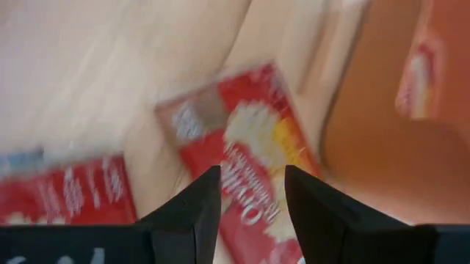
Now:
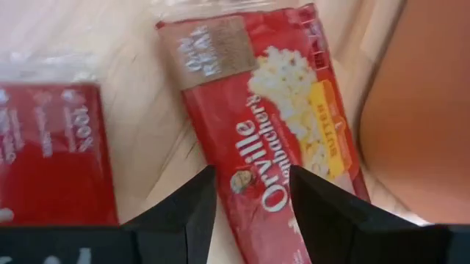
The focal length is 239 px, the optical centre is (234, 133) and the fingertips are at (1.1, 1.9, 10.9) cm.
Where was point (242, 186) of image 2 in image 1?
[226, 207]
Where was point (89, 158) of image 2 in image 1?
[121, 203]
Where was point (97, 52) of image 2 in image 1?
[118, 132]
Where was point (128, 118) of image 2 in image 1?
[142, 172]
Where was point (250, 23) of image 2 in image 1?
[221, 92]
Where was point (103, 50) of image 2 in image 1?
[120, 131]
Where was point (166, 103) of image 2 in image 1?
[166, 158]
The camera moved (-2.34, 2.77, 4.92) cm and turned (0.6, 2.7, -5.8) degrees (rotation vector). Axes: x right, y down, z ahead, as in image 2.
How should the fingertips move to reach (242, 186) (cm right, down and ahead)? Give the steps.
Same point in image 1: (226, 207)
Lens distortion: small
Corrected for the turn = (226, 207) rotated by (-0.6, -2.7, 5.8) degrees = (207, 208)
Shift in x = 207 − 242 = -35 px
Pixels from centre = 207 − 234 = -27 px
Depth = (focal length × move right − pixels from centre × move ahead) ÷ shift = (239 × (-2.34) − (-27) × 4.92) ÷ (-35) = (-559.26 − (-132.84)) ÷ (-35) = -426.42 ÷ (-35) = 12.2 cm
Right of the camera = (x − centre x) × depth ÷ focal length = (242 − 234) × 12.2 ÷ 239 = 0.4 cm
Down from the camera = (y − centre y) × depth ÷ focal length = (186 − 133) × 12.2 ÷ 239 = 2.7 cm
Offset = (right, down, depth) − fingertips = (0.4, 2.7, 12.2) − (1.1, 1.9, 10.9) = (-0.7, 0.8, 1.3) cm
Would closing now pinch that exact spot? maybe
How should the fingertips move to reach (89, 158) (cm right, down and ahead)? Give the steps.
Same point in image 1: (121, 203)
Lens distortion: small
Corrected for the turn = (121, 203) rotated by (-0.6, -2.7, 5.8) degrees = (100, 195)
Shift in y = 195 − 158 = 37 px
Pixels from centre = 195 − 133 = 62 px
Depth = (focal length × move down − pixels from centre × move ahead) ÷ shift = (239 × 2.77 − 62 × 4.92) ÷ 37 = (662.03 − 305.04) ÷ 37 = 356.99 ÷ 37 = 9.6 cm
Right of the camera = (x − centre x) × depth ÷ focal length = (89 − 234) × 9.6 ÷ 239 = -5.8 cm
Down from the camera = (y − centre y) × depth ÷ focal length = (158 − 133) × 9.6 ÷ 239 = 1.0 cm
Offset = (right, down, depth) − fingertips = (-5.8, 1.0, 9.6) − (1.1, 1.9, 10.9) = (-6.9, -0.9, -1.3) cm
Would closing now pinch that exact spot? no
